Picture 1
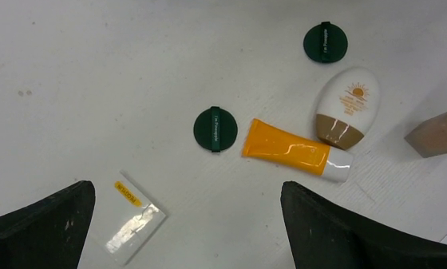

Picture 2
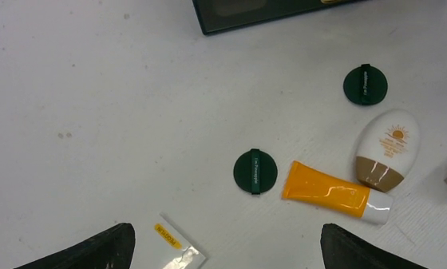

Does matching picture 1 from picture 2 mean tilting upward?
No

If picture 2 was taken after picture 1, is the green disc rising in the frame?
No

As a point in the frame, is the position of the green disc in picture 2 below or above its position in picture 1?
Below

